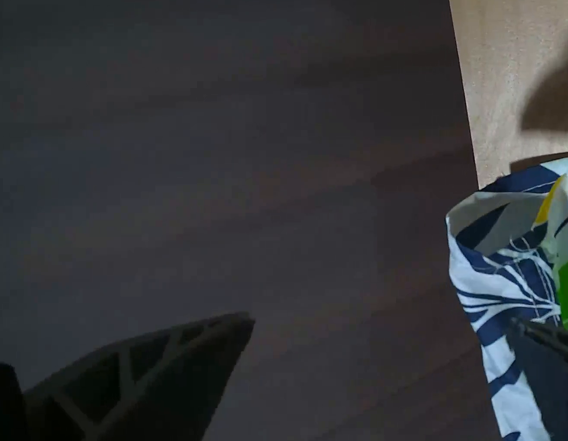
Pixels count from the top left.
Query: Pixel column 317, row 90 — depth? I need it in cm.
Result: Its depth is about 72.5 cm.
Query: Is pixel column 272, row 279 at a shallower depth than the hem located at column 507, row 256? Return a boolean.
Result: False
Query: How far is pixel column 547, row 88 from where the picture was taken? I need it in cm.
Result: Its depth is about 16.1 cm.
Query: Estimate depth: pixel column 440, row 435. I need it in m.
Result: It's 0.909 m away.
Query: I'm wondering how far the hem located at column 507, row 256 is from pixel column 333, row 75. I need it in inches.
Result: Estimated: 24.6 in.
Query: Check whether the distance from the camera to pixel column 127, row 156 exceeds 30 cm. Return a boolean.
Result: True
